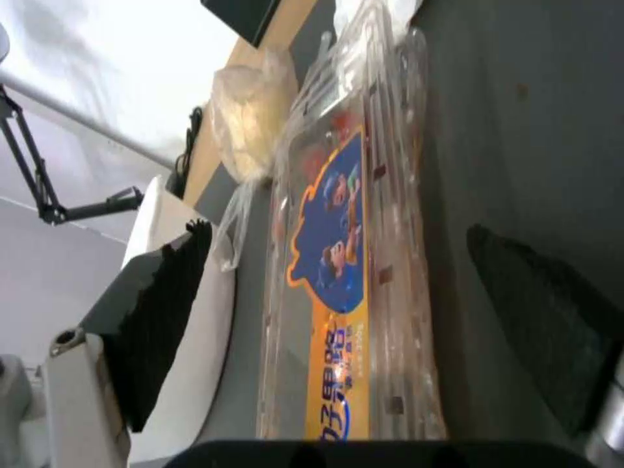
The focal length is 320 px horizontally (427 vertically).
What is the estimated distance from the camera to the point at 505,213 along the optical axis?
12.4cm

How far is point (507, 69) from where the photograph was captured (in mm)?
137

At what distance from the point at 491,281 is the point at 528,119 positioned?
5.6cm

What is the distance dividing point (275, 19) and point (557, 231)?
449 millimetres

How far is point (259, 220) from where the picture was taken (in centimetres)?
30.9

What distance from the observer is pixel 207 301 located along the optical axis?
288mm

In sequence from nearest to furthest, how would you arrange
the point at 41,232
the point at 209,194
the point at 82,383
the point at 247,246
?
1. the point at 82,383
2. the point at 247,246
3. the point at 209,194
4. the point at 41,232

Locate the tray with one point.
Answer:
[338, 273]

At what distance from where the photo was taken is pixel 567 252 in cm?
10.4

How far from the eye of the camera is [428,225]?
0.496 ft

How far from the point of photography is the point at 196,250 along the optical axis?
0.113 meters

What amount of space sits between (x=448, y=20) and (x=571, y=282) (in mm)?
135

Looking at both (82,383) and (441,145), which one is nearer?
(82,383)

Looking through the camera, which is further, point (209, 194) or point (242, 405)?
point (209, 194)

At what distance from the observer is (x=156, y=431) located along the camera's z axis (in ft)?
0.897

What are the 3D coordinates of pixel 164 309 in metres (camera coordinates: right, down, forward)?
(-0.042, 0.016, 0.090)

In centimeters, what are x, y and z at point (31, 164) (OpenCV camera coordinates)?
(-66.6, -12.5, 74.3)

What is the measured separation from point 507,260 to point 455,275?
0.038 meters
